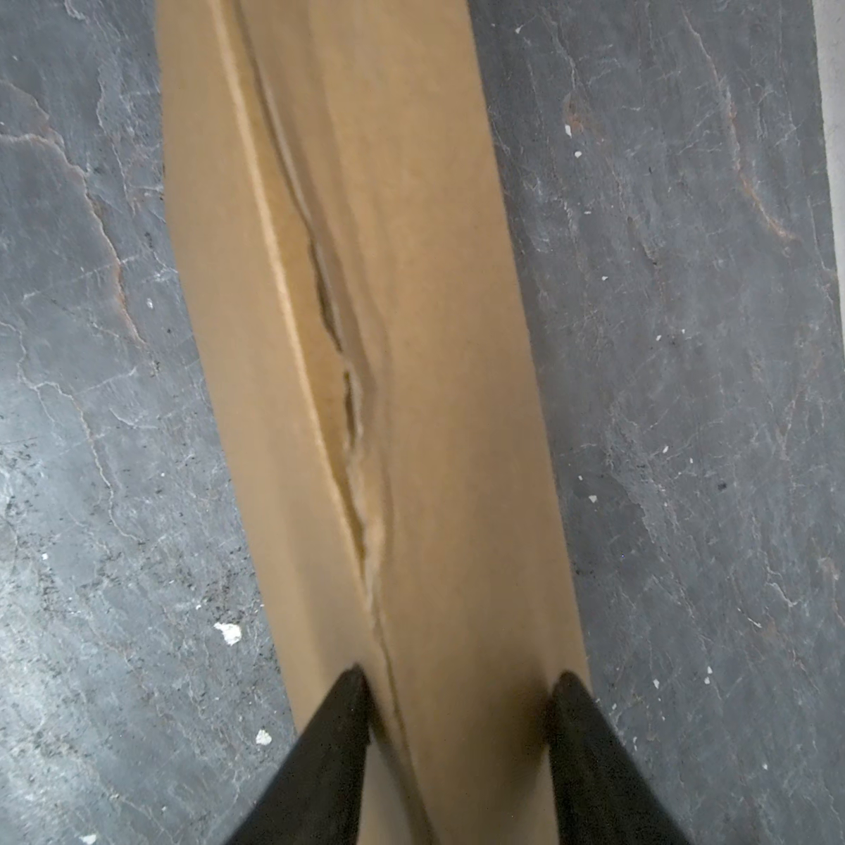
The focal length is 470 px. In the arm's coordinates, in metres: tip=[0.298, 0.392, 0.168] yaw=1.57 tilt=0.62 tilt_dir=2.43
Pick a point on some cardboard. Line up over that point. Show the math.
Cardboard: pixel (337, 209)
Spot straight below the gripper: (453, 695)
Gap right in the picture ≈ -0.025 m
Gap up in the picture ≈ 0.080 m
Picture right, in the arm's axes = (cos(yaw), sin(yaw)) = (cos(1.57), sin(1.57)) = (0.001, 1.000)
Picture up, in the arm's axes = (-sin(yaw), cos(yaw)) = (-1.000, 0.001)
Move = gap right × picture right + gap up × picture up = -0.025 × (0.001, 1.000) + 0.080 × (-1.000, 0.001) = (-0.080, -0.025) m
Target = tip + move = (0.298, 0.392) + (-0.080, -0.025) = (0.218, 0.367) m
Length of the move = √((-0.080)² + (-0.025)²) = 0.084 m
Lined up to begin with (within 0.02 m)? 0.084 ≥ 0.02, so no
